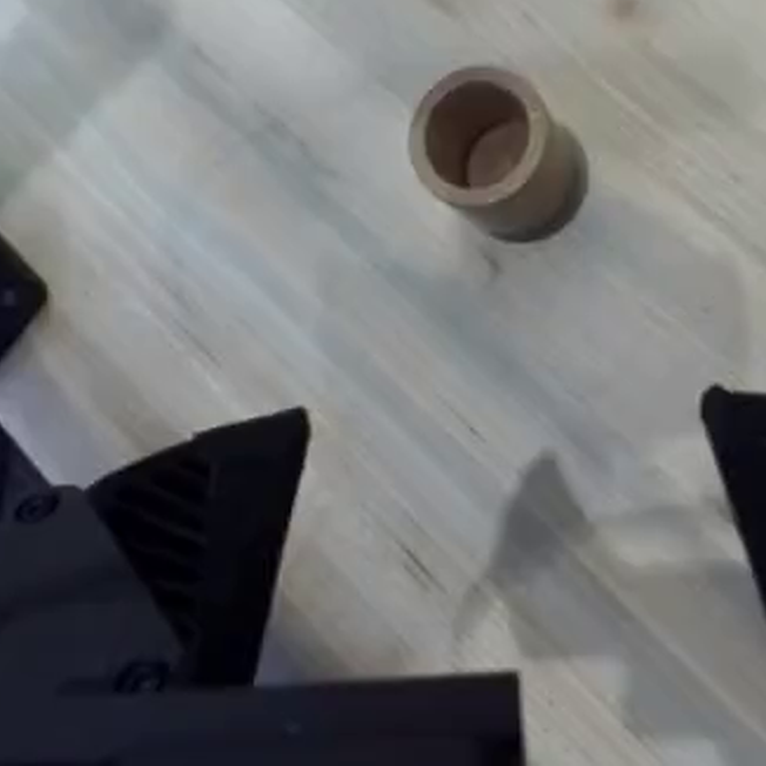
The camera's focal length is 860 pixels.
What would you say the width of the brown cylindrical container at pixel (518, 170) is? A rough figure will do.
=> Roughly 5 centimetres
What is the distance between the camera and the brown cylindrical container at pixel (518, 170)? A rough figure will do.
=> Roughly 34 centimetres
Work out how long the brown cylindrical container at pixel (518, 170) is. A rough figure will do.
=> Roughly 8 centimetres
